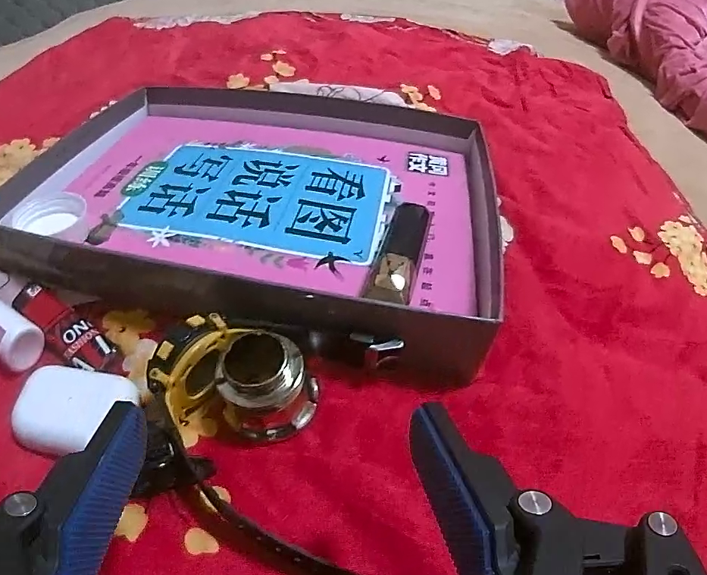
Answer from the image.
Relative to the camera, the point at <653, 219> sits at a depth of 0.338 m.
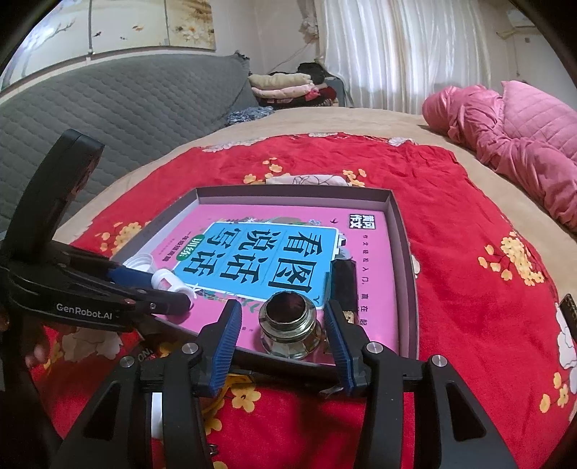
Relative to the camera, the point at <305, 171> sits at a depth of 0.393 m.
